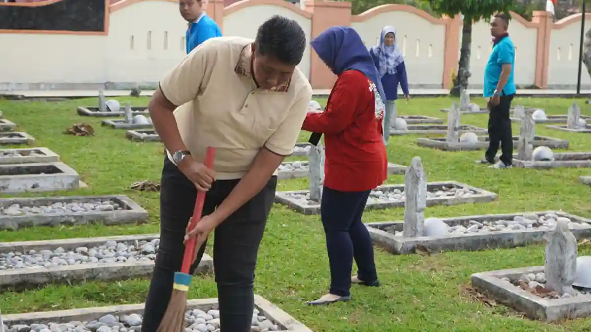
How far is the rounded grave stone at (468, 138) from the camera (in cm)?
1280.5
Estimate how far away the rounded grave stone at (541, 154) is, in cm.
1099.2
